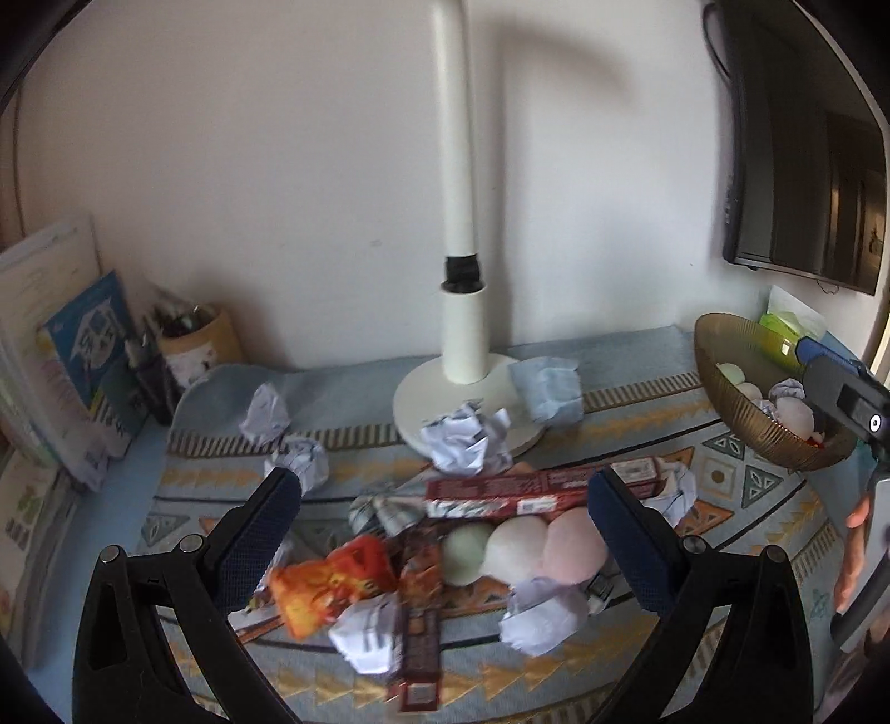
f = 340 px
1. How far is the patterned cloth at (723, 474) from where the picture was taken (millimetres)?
approximately 242 mm
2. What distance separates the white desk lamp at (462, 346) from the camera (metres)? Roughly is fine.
approximately 0.35 m
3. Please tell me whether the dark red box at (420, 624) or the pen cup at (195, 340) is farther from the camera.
the pen cup
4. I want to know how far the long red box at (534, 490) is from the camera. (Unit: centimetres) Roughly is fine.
approximately 20 cm
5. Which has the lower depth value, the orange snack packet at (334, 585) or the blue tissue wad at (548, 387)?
the orange snack packet
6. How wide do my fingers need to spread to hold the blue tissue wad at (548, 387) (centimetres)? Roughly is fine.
approximately 6 cm
